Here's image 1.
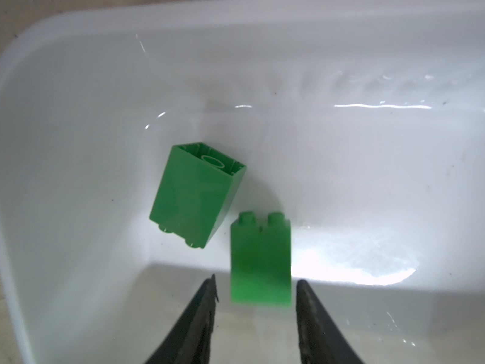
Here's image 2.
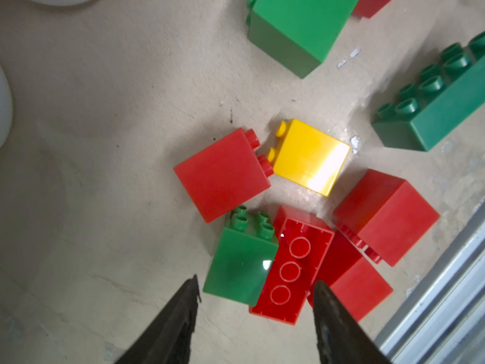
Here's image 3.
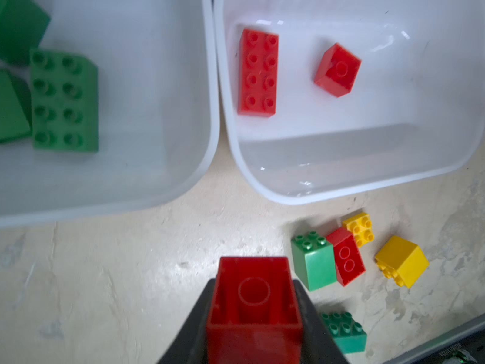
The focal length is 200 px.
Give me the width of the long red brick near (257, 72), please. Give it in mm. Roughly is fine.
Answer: 34
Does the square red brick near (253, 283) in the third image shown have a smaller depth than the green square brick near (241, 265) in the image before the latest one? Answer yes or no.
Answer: yes
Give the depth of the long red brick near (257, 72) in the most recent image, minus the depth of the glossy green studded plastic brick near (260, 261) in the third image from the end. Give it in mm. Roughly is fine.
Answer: 62
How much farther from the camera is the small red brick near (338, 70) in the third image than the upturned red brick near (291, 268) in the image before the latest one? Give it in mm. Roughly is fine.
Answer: 62
